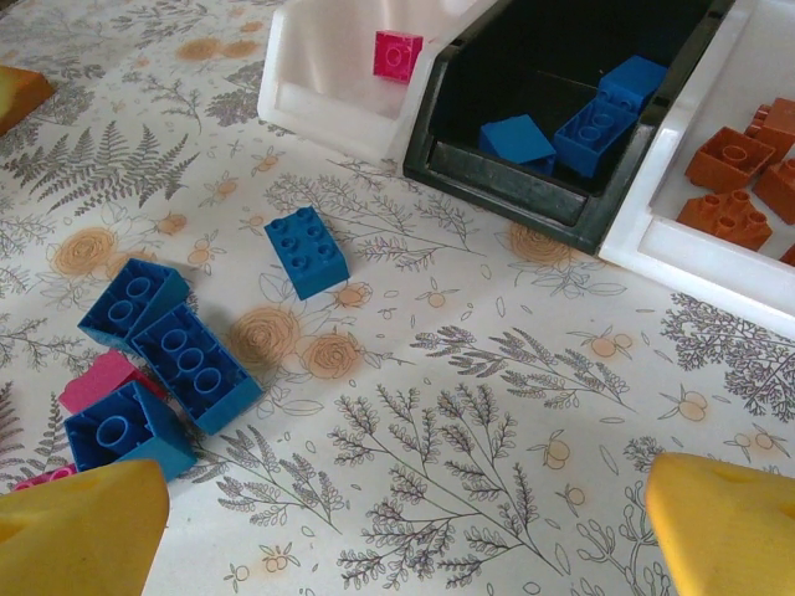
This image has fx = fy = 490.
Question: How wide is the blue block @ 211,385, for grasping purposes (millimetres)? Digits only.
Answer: 31

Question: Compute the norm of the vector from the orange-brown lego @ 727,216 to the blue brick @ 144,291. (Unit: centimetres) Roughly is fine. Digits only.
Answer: 32

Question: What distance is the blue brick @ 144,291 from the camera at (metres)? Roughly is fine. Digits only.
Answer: 0.27

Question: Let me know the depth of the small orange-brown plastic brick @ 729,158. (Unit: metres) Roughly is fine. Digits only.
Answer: 0.28

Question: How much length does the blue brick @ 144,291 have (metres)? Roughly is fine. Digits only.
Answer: 0.05

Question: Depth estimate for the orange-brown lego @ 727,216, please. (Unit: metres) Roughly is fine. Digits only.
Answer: 0.25

